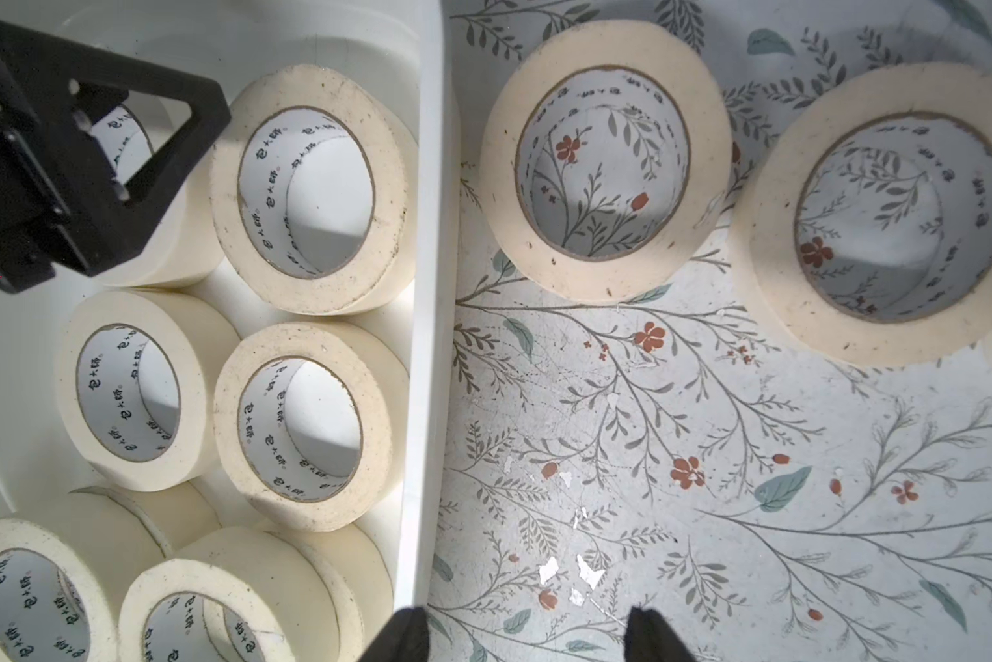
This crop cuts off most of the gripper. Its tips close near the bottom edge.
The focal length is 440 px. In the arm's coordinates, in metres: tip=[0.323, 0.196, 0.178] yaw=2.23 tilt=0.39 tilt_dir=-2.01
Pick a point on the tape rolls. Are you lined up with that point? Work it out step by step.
Tape rolls: at (263, 168)
Going straight down, the gripper lands at: (588, 443)
Error right in the image ≈ -0.182 m
Error up in the image ≈ 0.144 m
Image right, in the arm's axes = (cos(yaw), sin(yaw)) = (cos(2.23), sin(2.23)) = (-0.612, 0.790)
Image up, in the arm's axes = (-sin(yaw), cos(yaw)) = (-0.790, -0.612)
Move = error right × image right + error up × image up = -0.182 × (-0.612, 0.790) + 0.144 × (-0.790, -0.612) = (-0.002, -0.232) m
Target = tip + move = (0.323, 0.196) + (-0.002, -0.232) = (0.321, -0.036) m
Distance to move = √((-0.002)² + (-0.232)²) = 0.232 m
Lined up (within 0.02 m)? 0.232 ≥ 0.02, so no
